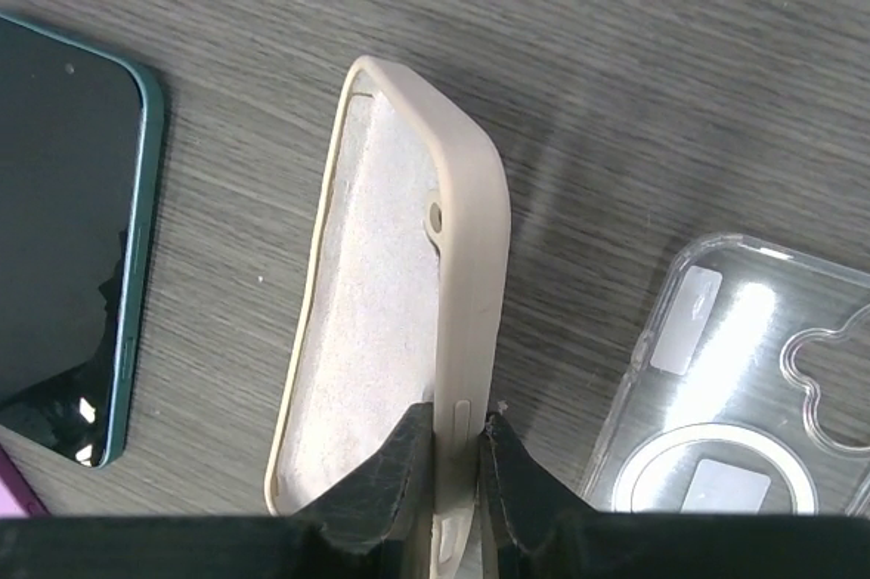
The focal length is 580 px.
* **L/R of the case at pixel 720,427 w.r.t. gripper:** right
* **tool tip to the glossy purple phone (mm):** 204
* **the case at pixel 720,427 z distance from camera (mm):** 163
